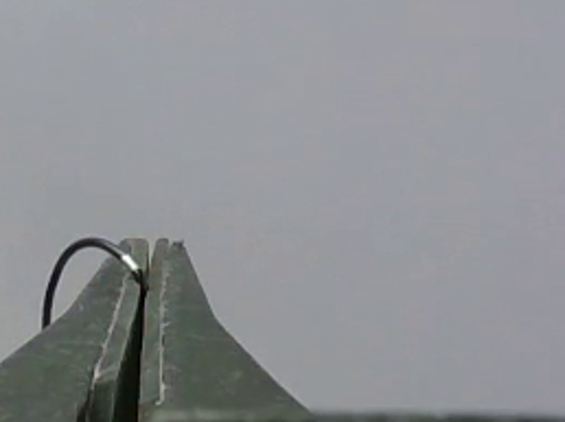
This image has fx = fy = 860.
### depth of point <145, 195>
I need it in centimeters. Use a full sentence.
Point <145, 195> appears at a camera distance of 76.5 centimetres.

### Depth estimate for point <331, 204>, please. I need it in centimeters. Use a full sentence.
The camera's distance to point <331, 204> comes out to 72.6 centimetres.

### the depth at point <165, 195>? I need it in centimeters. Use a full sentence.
From the viewpoint of this photo, point <165, 195> is 76.1 centimetres away.

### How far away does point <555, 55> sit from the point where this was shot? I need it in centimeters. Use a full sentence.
The photo places point <555, 55> at a depth of 64.3 centimetres.

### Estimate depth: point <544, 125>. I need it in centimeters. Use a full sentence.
From the lens, point <544, 125> is about 66.6 centimetres away.

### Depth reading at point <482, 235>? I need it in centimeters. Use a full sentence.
Relative to the camera, point <482, 235> sits at a depth of 70.6 centimetres.

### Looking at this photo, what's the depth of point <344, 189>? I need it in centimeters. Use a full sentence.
The distance from the camera to point <344, 189> is 71.9 centimetres.

